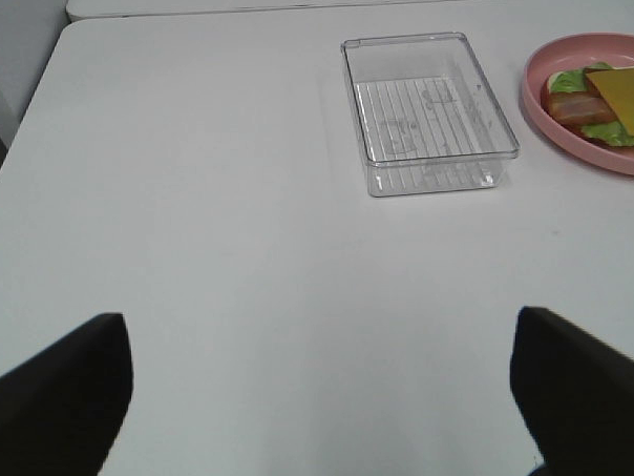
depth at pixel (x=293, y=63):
60.2 cm.
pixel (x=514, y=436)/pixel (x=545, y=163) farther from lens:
Pixel (x=545, y=163).
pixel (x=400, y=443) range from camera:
34.5 cm.
